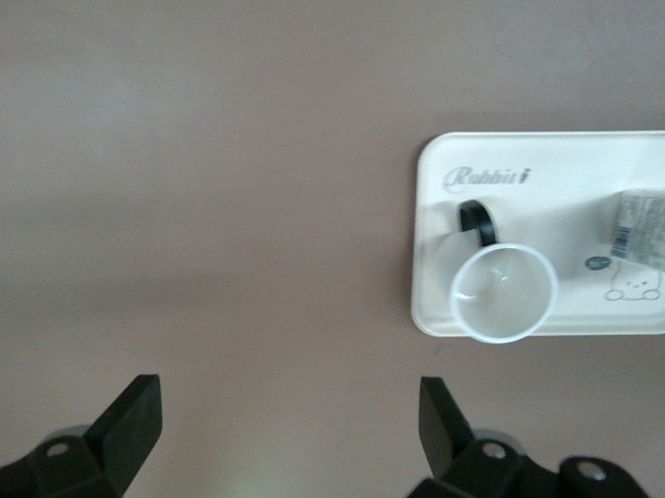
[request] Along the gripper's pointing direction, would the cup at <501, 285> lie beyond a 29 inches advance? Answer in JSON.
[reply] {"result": false}
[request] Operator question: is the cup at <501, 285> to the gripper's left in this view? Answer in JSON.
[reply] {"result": false}
